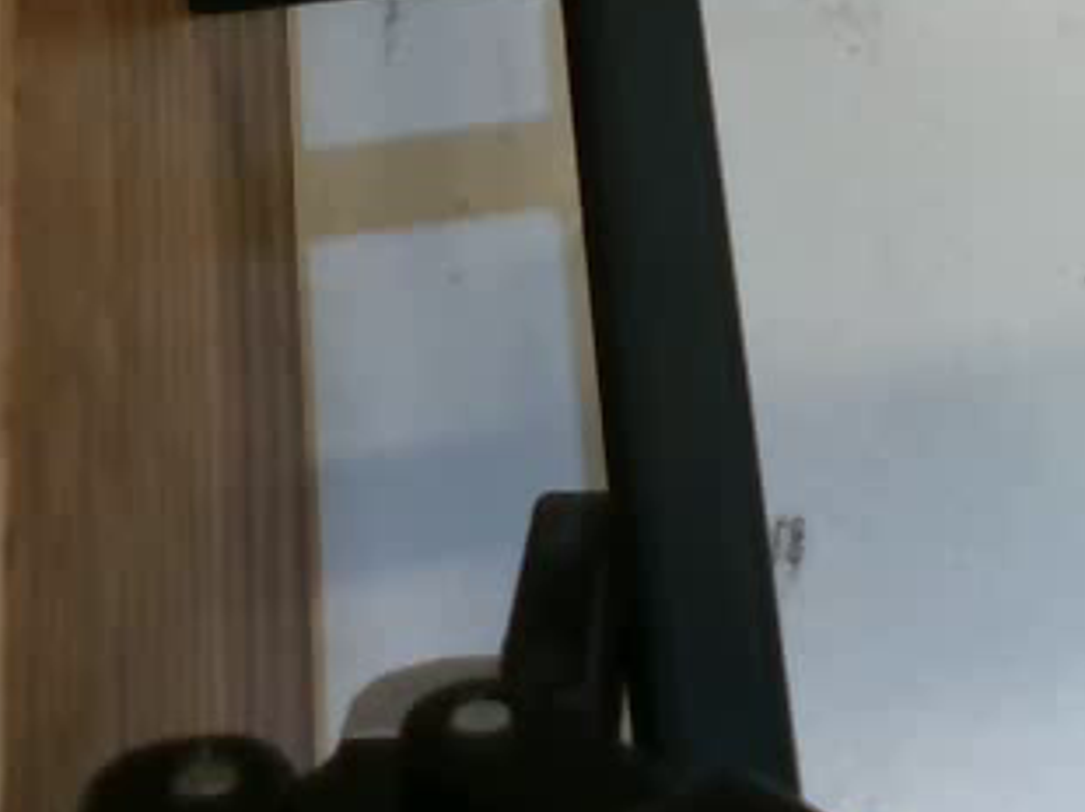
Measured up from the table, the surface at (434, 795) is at 135 mm.
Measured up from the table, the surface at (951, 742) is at 0 mm.
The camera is 262 mm above the table.
